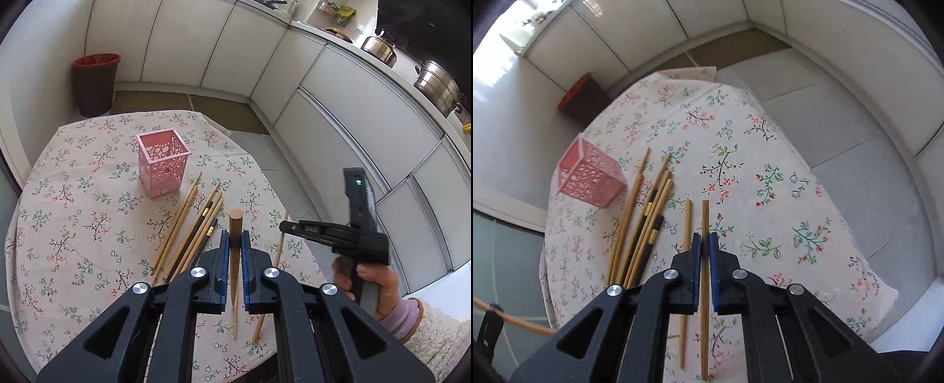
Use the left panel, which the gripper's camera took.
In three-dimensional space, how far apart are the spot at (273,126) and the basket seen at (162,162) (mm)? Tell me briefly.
The distance separating the spot at (273,126) and the basket seen at (162,162) is roughly 1007mm.
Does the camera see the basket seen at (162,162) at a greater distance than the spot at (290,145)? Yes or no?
No.
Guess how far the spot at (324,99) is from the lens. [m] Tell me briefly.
Seen from the camera, the spot at (324,99) lies at a depth of 0.769m.
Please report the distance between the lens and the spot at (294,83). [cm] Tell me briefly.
From the viewpoint of this photo, the spot at (294,83) is 92.5cm away.
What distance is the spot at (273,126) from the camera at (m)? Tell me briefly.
Along the camera's viewing axis, the spot at (273,126) is 1.141m out.
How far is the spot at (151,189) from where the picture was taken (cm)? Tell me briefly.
The spot at (151,189) lies at roughly 31.2cm from the camera.
